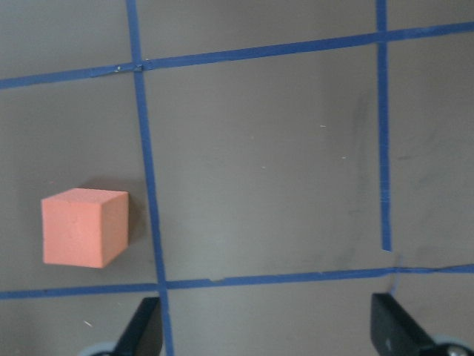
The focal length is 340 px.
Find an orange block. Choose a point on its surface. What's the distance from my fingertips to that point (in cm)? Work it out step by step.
Where the fingertips would meet: at (264, 303), depth ≈ 16.0 cm
Orange block: at (84, 220), depth ≈ 31.0 cm
Ahead = object depth − fingertip depth = 31.0 − 16.0 = 15.0 cm
Right of the fingertips ≈ -15.0 cm
Down from the fingertips ≈ -2.1 cm
Distance = √(ahead² + right² + down²) = √(15.0² + (-15.0)² + (-2.1)²) = 21.3 cm
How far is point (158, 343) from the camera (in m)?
0.140
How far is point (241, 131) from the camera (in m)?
0.350
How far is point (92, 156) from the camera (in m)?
0.365
